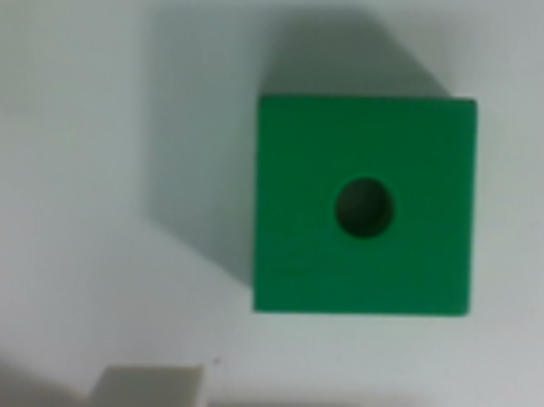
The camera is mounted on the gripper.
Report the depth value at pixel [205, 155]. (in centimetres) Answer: 30.7
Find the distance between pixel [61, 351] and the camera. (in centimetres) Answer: 31.3
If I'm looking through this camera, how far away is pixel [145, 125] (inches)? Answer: 12.0
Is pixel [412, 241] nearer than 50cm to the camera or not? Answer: Yes
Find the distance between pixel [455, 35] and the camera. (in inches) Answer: 12.0
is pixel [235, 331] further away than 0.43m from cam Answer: No
